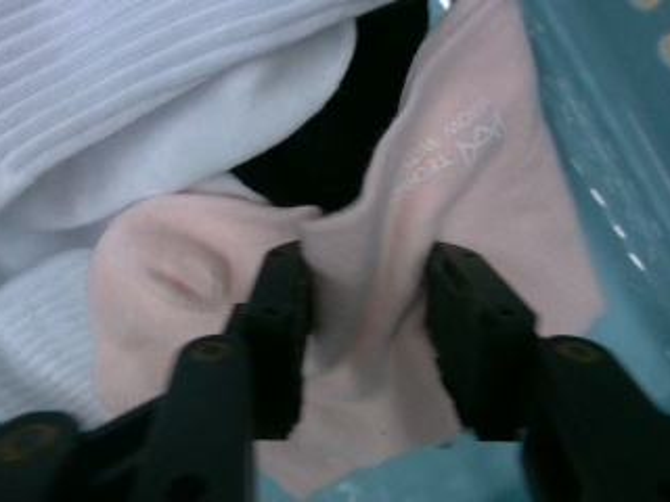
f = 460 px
distance from the white sock near 97,95 to the pink sock near 472,178 is roughly 3 inches
In the comparison between the white sock near 97,95 and the basket wall near 660,126, the closer to the camera is the white sock.
From the lens, the spot at pixel 40,97 is about 3 inches away.
Between the pink sock near 472,178 and the spot at pixel 47,356, the greater distance from the camera belongs to the spot at pixel 47,356.
The distance from the camera to the spot at pixel 612,206 is 5 inches.
